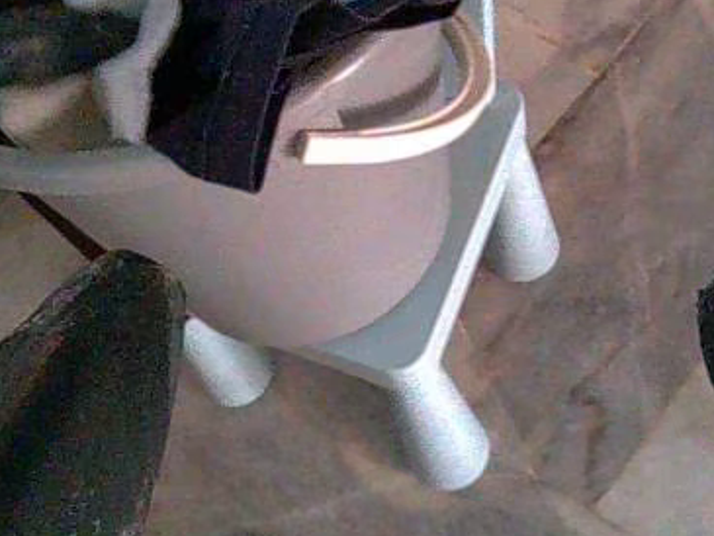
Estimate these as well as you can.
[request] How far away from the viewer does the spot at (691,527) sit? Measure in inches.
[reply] The camera is 30.3 inches from the spot at (691,527).
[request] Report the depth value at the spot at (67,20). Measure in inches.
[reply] Depth: 13.1 inches.
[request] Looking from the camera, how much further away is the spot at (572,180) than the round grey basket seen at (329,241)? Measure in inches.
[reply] 19.6 inches farther.
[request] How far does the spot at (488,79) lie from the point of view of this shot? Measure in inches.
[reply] 16.3 inches.
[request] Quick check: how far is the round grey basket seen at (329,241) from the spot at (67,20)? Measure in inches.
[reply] I get 7.6 inches.
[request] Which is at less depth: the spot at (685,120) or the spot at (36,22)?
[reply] That's the spot at (36,22).
